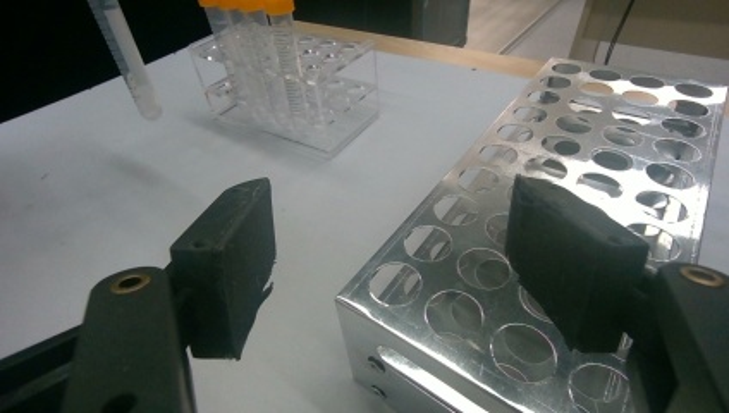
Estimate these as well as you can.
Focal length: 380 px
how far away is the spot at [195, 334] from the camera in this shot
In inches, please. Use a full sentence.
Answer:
The spot at [195, 334] appears at a camera distance of 2.9 in.
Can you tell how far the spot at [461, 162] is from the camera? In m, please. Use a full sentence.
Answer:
The range from the camera to the spot at [461, 162] is 0.187 m.
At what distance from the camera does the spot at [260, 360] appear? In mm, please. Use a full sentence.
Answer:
The range from the camera to the spot at [260, 360] is 197 mm.
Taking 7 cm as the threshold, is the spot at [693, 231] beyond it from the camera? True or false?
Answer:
True
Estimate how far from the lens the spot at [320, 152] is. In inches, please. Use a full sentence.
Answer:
In camera coordinates, the spot at [320, 152] has a depth of 12.9 in.
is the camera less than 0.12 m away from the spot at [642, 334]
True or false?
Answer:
True
